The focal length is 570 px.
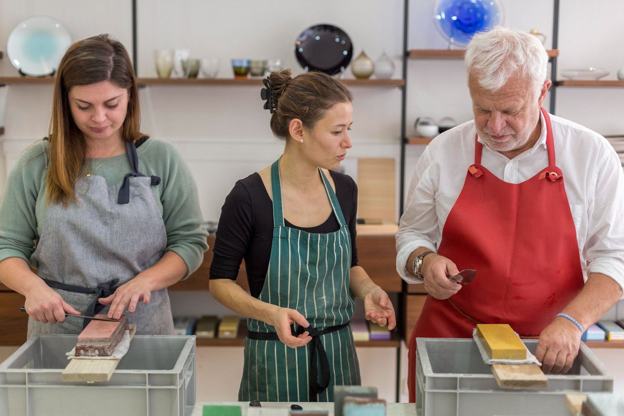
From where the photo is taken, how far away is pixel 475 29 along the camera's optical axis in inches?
119

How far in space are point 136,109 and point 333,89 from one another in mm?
564

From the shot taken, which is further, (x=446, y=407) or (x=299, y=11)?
(x=299, y=11)

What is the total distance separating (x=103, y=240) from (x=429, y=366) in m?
0.89

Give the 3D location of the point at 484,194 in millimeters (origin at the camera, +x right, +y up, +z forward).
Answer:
(462, 35, 1525)

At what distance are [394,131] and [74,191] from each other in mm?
2205

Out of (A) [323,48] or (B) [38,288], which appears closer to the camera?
(B) [38,288]

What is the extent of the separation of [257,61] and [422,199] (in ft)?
5.62

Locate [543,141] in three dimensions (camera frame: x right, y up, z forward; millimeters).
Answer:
(602, 172, 1483)

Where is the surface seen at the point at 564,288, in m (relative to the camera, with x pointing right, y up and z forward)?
(0.65, -0.21, 1.47)

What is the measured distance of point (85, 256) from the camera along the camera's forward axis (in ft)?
4.94

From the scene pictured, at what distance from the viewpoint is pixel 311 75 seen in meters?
1.53

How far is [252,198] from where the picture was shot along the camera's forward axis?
150cm

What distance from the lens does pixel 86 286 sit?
1516 mm

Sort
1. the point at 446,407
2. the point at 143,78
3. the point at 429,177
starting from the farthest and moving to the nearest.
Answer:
the point at 143,78 → the point at 429,177 → the point at 446,407

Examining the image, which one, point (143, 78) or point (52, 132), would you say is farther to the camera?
point (143, 78)

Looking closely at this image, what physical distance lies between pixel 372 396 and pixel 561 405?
36 cm

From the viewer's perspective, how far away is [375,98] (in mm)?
3328

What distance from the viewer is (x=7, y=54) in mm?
3250

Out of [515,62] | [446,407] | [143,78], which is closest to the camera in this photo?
[446,407]

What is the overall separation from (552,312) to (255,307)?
2.52 feet

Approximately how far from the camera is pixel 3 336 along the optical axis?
2.87m

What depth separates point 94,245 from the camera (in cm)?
151
